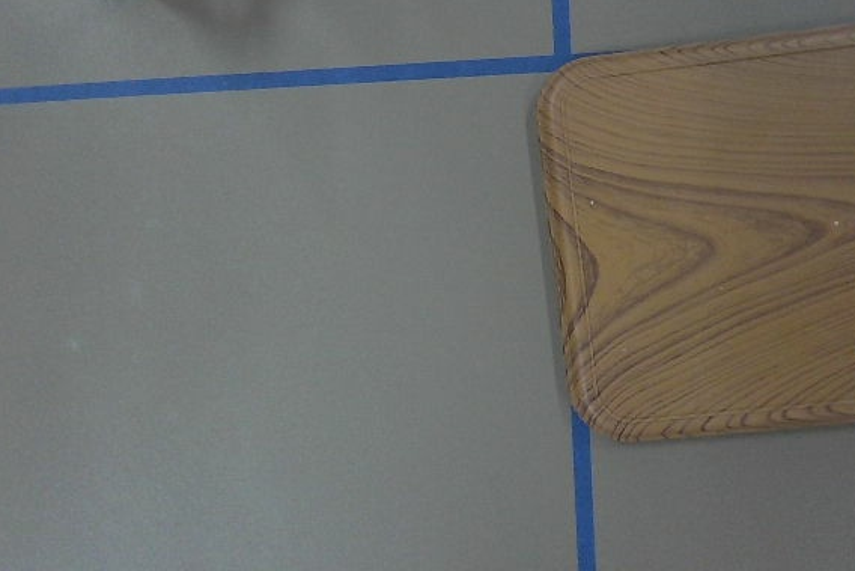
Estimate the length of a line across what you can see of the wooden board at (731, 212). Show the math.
Physical size ~ 21.3 cm
Edge pixels: (717, 44), (751, 430)
Apparent size = sqrt((751 - 717)**2 + (430 - 44)**2) = 387 px
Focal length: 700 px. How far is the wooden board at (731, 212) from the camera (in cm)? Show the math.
Distance = focal length * physical size / apparent size = 700 * 21.3 / 387 = 38.5 cm
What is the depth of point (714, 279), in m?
0.39
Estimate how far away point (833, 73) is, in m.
0.38
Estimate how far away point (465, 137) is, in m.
0.41
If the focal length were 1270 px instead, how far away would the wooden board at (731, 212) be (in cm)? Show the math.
Distance = focal length * physical size / apparent size = 1270 * 21.3 / 387 = 69.9 cm
